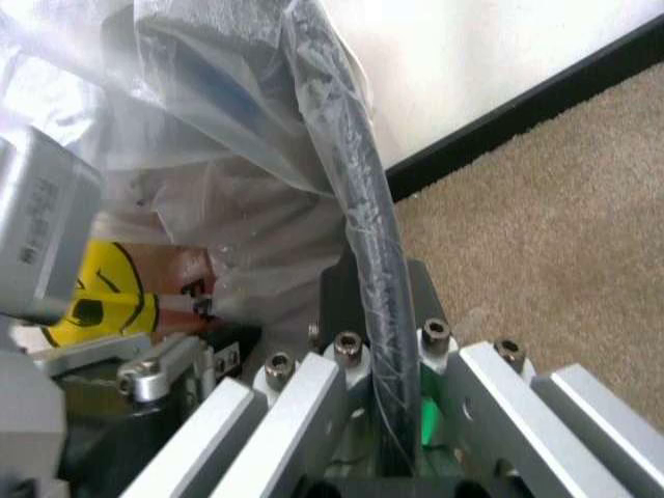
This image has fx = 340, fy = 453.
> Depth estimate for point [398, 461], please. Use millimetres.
88 mm.
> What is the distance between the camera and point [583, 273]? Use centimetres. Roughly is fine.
The camera is 37 cm from point [583, 273].
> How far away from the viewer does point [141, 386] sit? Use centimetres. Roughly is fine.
The depth is 11 cm.
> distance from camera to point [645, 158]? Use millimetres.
That's 399 mm.
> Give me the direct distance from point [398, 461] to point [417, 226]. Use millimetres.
The distance is about 415 mm.
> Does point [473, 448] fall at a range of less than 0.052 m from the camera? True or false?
False.
